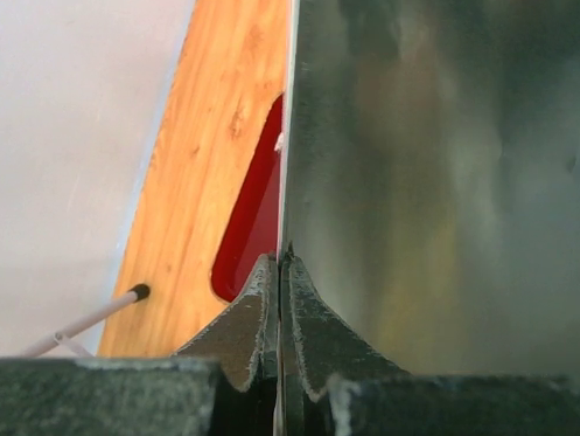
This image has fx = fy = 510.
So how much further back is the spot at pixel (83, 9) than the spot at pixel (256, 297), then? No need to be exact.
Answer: About 50 centimeters
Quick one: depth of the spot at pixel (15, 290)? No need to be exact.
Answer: About 58 centimeters
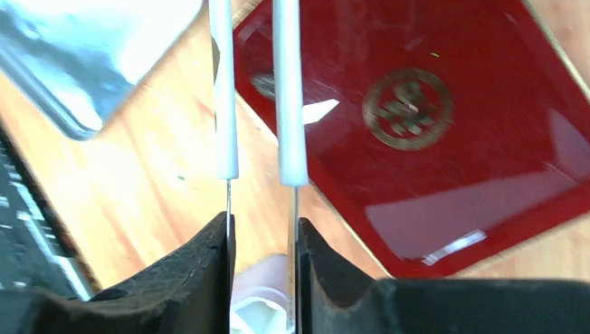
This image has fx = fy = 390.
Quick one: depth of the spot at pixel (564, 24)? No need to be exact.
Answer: About 23 centimeters
